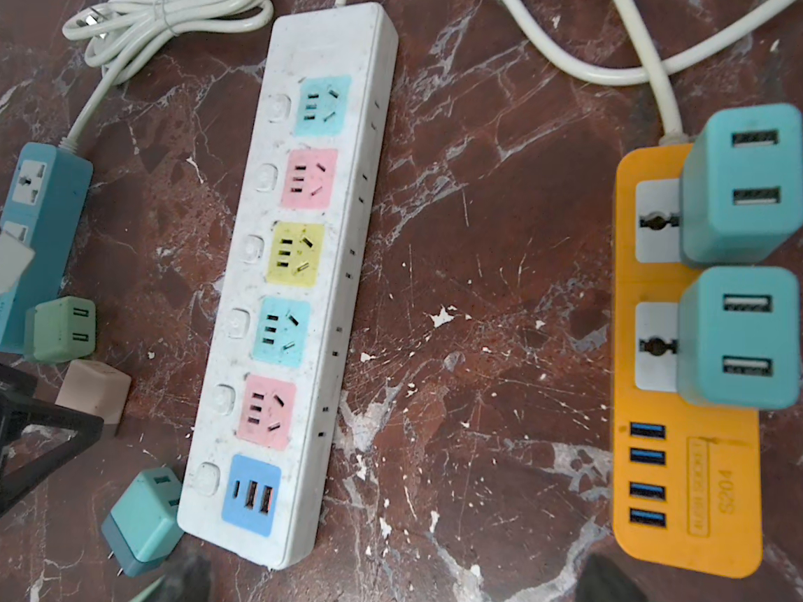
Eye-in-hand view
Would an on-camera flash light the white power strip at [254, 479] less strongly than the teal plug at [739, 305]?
Yes
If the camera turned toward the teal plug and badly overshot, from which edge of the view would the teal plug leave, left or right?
Left
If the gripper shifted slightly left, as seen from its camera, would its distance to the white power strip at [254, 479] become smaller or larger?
Smaller
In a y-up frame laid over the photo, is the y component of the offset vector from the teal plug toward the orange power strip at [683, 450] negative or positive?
Negative
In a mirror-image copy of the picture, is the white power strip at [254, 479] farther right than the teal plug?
Yes
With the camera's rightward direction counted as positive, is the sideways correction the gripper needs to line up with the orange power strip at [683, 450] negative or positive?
Positive
